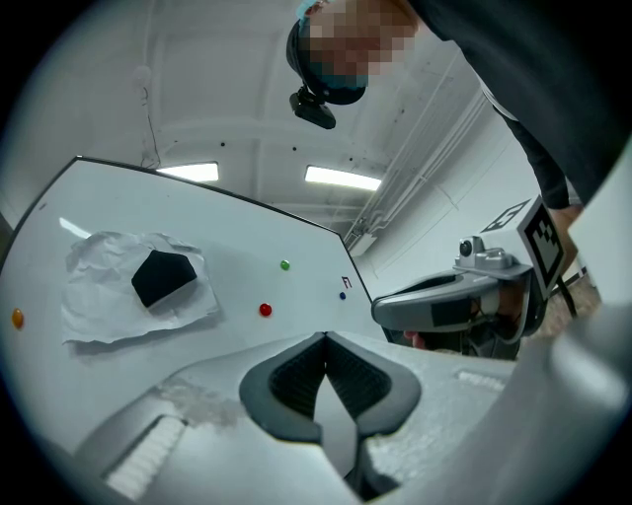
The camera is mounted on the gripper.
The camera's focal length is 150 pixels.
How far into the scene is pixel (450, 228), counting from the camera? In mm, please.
2144mm
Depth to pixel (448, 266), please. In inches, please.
87in
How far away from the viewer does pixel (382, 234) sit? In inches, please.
139in
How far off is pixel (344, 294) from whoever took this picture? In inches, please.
22in
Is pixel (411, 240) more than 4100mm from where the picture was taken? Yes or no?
no
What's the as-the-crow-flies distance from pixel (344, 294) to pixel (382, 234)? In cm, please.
338cm
